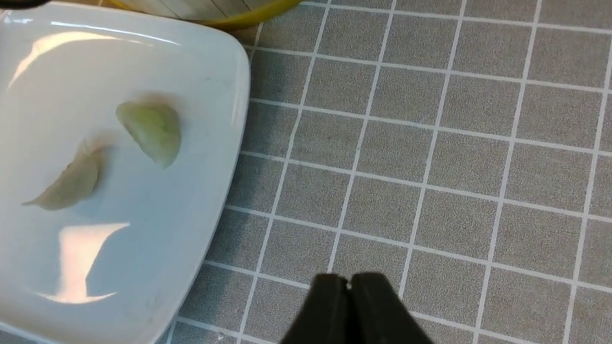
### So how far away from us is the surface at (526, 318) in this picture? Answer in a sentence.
The scene depth at the surface at (526, 318) is 0.355 m.

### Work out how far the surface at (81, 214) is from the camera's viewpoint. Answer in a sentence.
Looking through the camera, the surface at (81, 214) is about 0.456 m away.

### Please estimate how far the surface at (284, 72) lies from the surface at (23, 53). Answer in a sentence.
The distance from the surface at (284, 72) to the surface at (23, 53) is 0.218 m.

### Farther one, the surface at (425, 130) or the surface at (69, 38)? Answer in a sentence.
From the camera's viewpoint, the farther of the surface at (425, 130) and the surface at (69, 38) is the surface at (69, 38).

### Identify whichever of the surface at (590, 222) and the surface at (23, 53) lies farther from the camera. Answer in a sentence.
From the camera's viewpoint, the farther of the surface at (590, 222) and the surface at (23, 53) is the surface at (23, 53).

